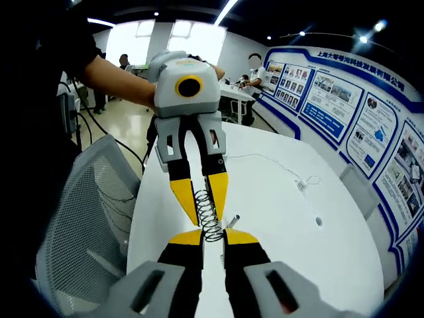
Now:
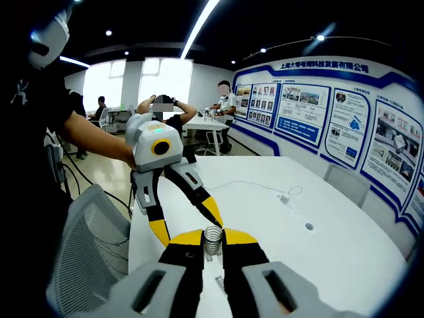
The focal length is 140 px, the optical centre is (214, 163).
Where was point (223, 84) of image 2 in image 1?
[255, 56]
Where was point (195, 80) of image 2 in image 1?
[227, 48]
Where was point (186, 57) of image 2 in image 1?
[220, 25]
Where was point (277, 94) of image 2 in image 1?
[309, 80]
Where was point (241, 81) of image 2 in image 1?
[274, 58]
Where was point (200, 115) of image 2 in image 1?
[227, 83]
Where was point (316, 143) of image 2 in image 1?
[338, 139]
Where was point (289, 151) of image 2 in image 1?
[310, 139]
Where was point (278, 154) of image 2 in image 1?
[299, 138]
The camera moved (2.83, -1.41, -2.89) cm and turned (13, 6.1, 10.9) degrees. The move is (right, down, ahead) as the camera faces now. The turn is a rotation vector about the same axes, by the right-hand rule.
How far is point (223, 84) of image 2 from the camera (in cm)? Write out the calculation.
In image 1: (255, 56)
Lens distortion: too large to triangulate
Depth by eye ≈ 245.0 cm
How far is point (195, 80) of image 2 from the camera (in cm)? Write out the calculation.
In image 1: (227, 48)
Lens distortion: too large to triangulate
Depth by eye ≈ 410.0 cm
